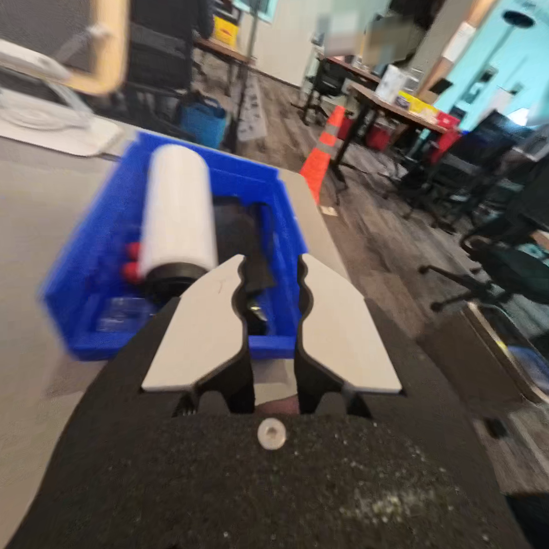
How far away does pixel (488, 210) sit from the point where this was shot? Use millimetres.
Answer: Around 3913 millimetres
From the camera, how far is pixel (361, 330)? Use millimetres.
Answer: Around 79 millimetres
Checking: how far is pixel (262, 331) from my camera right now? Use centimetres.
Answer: Around 26.2 centimetres
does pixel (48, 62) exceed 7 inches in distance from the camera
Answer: Yes
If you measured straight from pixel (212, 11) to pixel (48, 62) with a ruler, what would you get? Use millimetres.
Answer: Around 1754 millimetres
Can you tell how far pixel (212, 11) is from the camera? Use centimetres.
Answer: Around 141.5 centimetres
